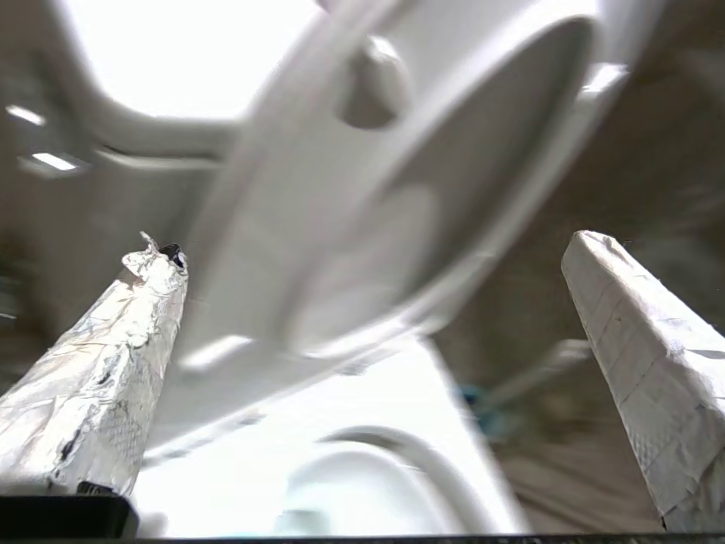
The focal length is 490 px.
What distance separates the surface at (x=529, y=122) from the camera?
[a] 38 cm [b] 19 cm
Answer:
[a]
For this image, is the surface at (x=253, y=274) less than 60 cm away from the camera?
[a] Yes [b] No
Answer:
[a]
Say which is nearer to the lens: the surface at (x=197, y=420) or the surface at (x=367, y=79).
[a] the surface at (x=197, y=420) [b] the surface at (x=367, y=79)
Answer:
[b]
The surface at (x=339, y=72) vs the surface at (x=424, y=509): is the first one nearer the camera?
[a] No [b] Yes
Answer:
[b]
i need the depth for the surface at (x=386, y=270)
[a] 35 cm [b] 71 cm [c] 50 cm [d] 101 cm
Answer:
[c]
